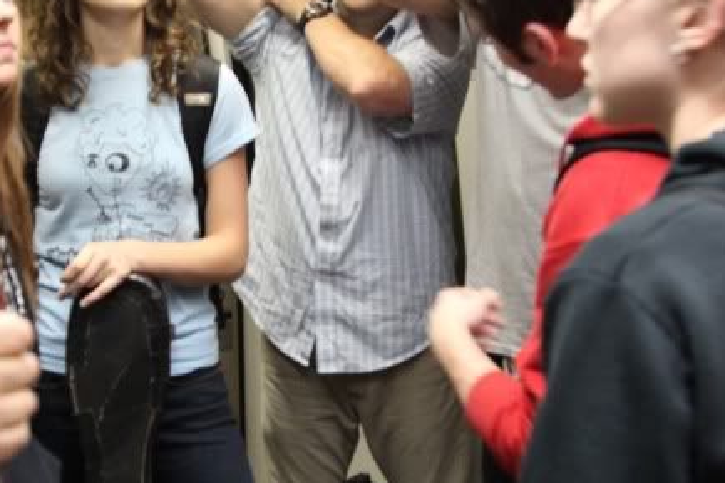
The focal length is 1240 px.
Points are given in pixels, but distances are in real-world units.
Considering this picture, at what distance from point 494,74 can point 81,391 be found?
3.28ft

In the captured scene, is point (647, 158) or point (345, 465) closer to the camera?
point (647, 158)

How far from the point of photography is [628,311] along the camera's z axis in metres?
0.91

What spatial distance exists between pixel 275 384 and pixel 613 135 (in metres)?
1.74

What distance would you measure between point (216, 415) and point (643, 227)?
160 centimetres

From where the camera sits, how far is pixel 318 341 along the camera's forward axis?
9.33ft

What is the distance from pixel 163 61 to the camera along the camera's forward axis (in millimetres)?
2524

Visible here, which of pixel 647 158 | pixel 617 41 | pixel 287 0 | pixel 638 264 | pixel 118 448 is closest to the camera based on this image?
pixel 638 264

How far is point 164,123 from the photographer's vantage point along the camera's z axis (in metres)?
2.49

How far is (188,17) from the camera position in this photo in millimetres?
2646

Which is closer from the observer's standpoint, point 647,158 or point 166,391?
point 647,158

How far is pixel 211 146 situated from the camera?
8.28 feet

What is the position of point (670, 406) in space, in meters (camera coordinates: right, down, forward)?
(0.21, 0.12, 0.91)

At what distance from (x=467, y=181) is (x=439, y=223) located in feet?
1.32

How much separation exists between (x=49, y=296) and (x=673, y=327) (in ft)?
5.58

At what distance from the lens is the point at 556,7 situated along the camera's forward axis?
155 cm

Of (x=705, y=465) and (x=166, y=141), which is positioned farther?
(x=166, y=141)

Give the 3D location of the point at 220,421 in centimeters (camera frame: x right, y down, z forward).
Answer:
(-28, 36, 243)

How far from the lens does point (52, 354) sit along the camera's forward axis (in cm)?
235

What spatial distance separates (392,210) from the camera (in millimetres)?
2808

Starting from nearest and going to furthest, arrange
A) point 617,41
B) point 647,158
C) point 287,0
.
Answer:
point 617,41
point 647,158
point 287,0

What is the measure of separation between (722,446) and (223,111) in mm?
1762

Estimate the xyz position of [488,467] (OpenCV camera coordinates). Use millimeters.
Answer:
(206, 376, 2103)
